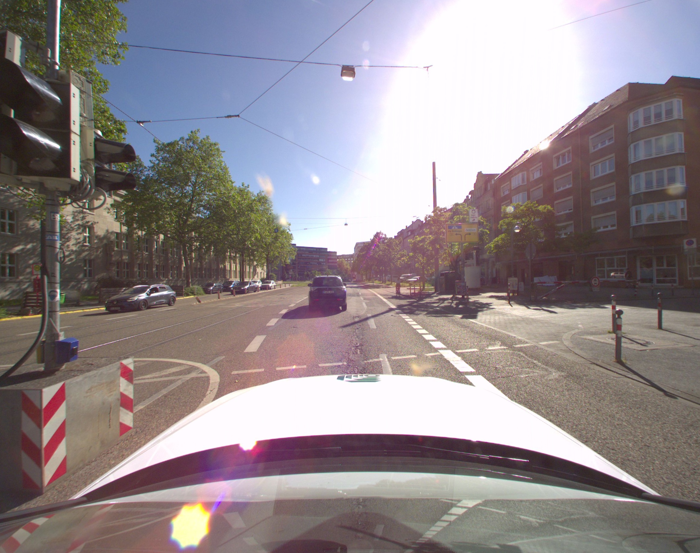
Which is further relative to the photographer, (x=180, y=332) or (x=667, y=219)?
(x=667, y=219)

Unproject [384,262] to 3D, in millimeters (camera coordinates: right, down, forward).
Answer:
(5914, -2572, 52820)

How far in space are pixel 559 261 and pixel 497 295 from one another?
18535 mm

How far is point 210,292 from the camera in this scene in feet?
107

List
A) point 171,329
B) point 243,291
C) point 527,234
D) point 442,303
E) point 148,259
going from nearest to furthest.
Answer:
point 171,329 < point 442,303 < point 527,234 < point 243,291 < point 148,259

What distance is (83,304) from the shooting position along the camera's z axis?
65.7 feet

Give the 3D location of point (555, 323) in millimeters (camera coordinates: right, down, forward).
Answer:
(6083, 1467, 7961)

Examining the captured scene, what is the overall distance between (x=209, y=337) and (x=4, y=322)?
44.7 feet

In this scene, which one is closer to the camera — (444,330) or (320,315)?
(444,330)

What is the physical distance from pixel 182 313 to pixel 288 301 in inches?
261

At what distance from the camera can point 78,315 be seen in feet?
47.0

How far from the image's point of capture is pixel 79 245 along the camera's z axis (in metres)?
26.6

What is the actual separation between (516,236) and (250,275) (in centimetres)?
7068

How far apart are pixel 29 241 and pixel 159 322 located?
24105 millimetres

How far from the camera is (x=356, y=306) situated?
1407cm

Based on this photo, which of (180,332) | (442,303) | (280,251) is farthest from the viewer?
(280,251)

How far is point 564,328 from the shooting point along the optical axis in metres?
7.20

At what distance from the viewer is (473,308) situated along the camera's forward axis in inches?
489

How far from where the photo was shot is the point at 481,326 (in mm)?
7838

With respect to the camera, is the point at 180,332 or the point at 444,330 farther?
the point at 180,332

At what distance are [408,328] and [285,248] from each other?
5679 centimetres

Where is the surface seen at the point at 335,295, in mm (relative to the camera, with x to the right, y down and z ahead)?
(-850, 867, 11316)

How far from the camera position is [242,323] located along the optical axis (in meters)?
9.11
